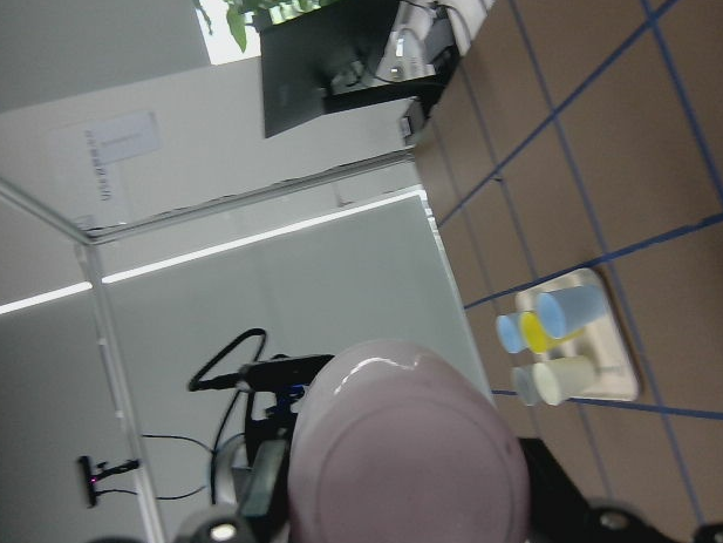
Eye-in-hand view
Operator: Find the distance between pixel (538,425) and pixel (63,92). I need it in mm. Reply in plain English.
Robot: Pixel (538,425) and pixel (63,92) are 2576mm apart.
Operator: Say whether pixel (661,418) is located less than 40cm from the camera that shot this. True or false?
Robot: False
